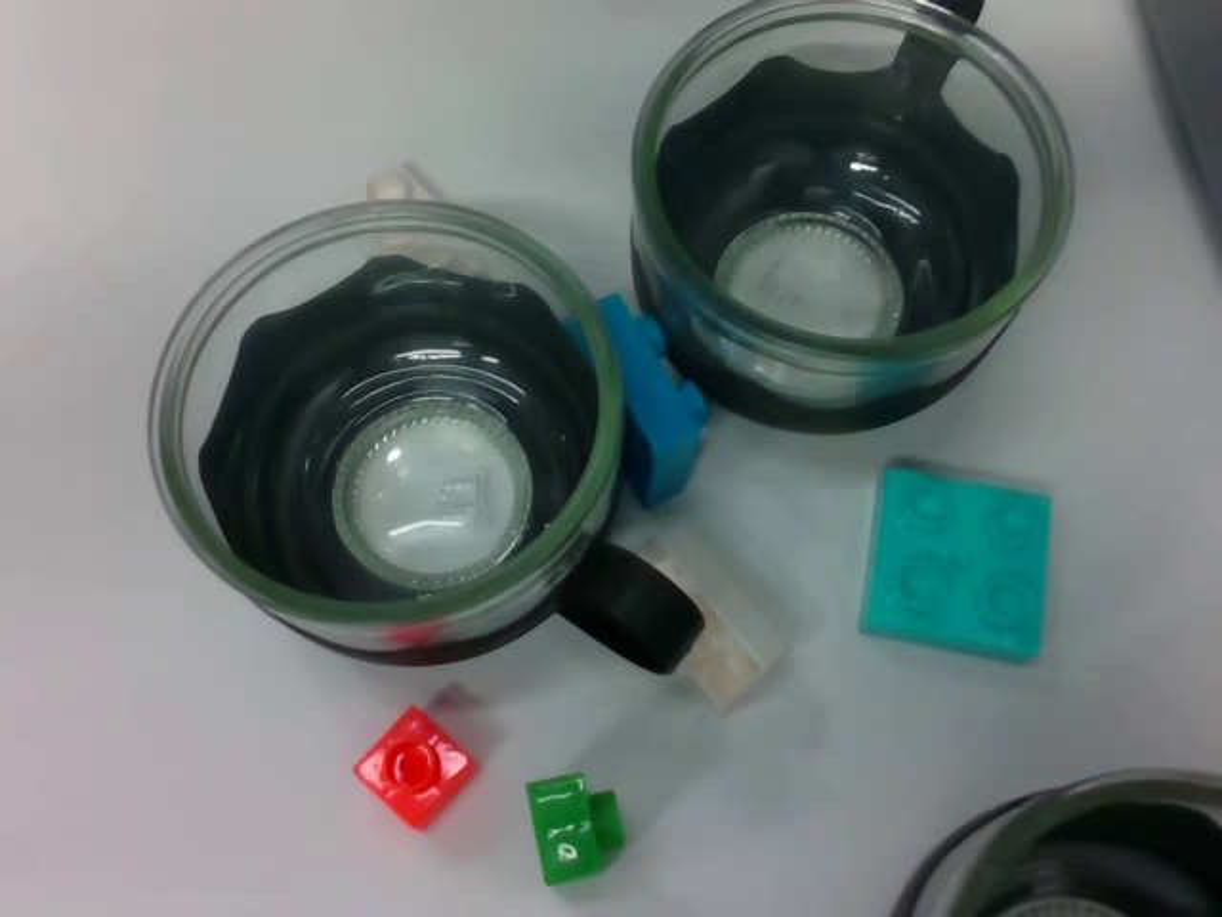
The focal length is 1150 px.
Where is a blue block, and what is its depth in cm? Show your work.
Pixel: (961, 545)
Edge pixels: (874, 548), (1045, 581)
Span in the image = sqrt((1045 - 874)^2 + (581 - 548)^2) = 174 px
True span: about 3.2 cm
Depth = focal length * true span / span in the image = 1150 * 3.2 / 174 = 21.1 cm
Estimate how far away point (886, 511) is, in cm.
22.0
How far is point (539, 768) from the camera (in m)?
0.214
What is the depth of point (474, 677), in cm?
22.0
